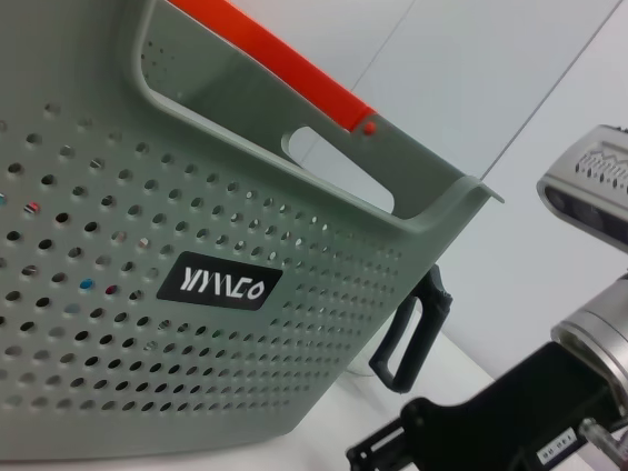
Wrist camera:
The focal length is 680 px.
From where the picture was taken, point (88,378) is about 25 centimeters away.
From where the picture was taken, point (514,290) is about 94 centimeters away.
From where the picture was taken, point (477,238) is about 97 centimeters away.
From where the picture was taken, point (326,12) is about 57 centimeters away.
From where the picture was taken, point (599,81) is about 90 centimeters away.
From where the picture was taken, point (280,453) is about 40 centimeters away.
